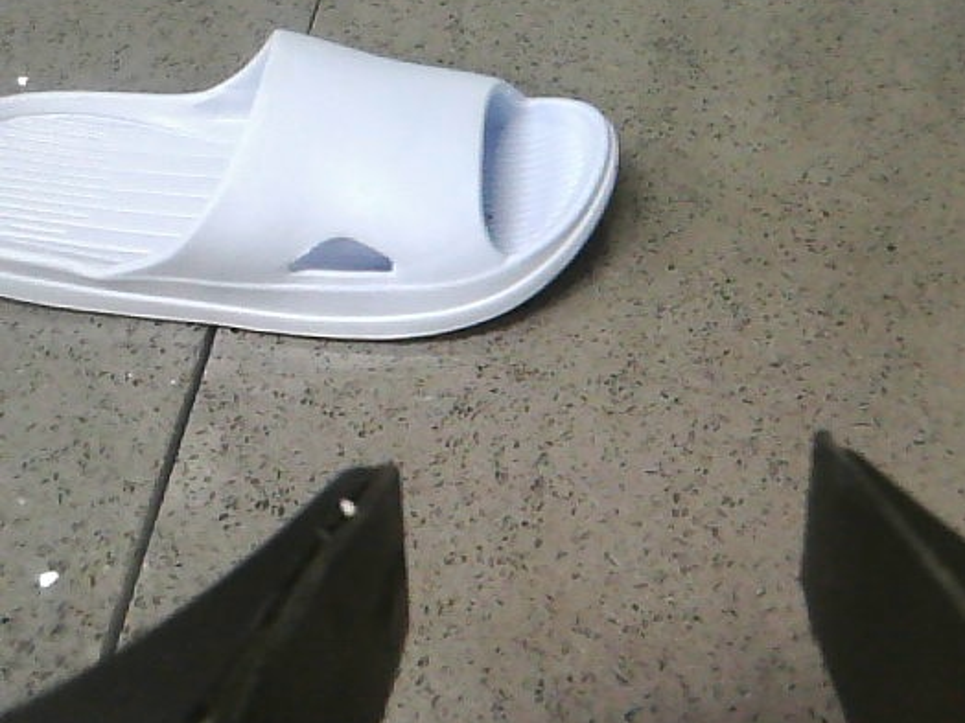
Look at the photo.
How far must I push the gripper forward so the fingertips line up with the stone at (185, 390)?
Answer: 6.3 in
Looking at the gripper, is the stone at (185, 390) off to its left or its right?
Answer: left
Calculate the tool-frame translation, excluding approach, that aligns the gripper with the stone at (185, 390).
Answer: left by 5.2 in; down by 2.5 in
